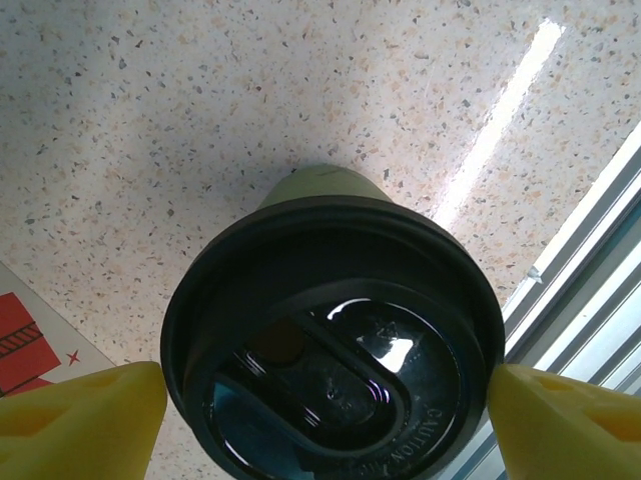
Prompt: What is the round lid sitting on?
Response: The lid is on top of a cup.

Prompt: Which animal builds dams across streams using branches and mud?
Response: The beaver

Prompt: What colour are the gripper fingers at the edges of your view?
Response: The gripper fingers are yellow.

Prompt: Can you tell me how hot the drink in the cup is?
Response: I can't tell how hot the drink is, or even whether there is one, from a photo.

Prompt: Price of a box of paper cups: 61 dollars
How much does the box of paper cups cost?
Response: 61 dollars

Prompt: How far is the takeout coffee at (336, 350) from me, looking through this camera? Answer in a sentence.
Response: The takeout coffee at (336, 350) appears at a camera distance of 8.5 cm.

